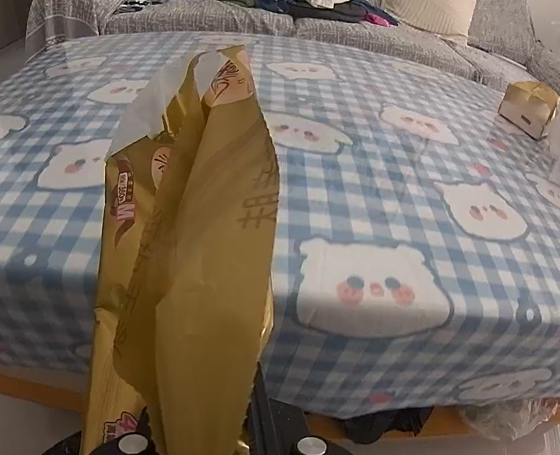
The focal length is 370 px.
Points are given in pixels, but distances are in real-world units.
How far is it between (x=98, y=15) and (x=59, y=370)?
115.9cm

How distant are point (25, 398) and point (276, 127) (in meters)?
0.472

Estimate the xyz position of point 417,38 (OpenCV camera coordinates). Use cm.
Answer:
(53.3, -72.0, 120.2)

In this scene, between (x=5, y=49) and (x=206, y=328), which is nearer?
(x=206, y=328)

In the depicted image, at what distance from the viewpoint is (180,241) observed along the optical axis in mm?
71

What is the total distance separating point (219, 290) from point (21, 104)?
0.464 meters

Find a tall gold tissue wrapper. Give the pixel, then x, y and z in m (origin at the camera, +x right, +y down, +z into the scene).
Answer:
[193, 265], at (-0.016, 0.007, 0.066)

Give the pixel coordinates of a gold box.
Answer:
(526, 103)

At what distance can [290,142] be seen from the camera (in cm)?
32.7

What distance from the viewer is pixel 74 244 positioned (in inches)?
8.14

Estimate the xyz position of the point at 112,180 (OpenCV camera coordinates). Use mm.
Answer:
(-76, -23, 158)

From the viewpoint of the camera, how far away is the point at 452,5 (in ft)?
4.396

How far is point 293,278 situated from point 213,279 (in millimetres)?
148

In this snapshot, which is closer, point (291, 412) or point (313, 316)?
point (291, 412)

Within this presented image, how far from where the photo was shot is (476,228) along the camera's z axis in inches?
11.01

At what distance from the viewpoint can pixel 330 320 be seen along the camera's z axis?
8.24 inches

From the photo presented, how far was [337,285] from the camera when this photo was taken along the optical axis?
0.212m

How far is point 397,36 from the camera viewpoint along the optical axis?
113.4cm

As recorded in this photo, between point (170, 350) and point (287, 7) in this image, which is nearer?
point (170, 350)
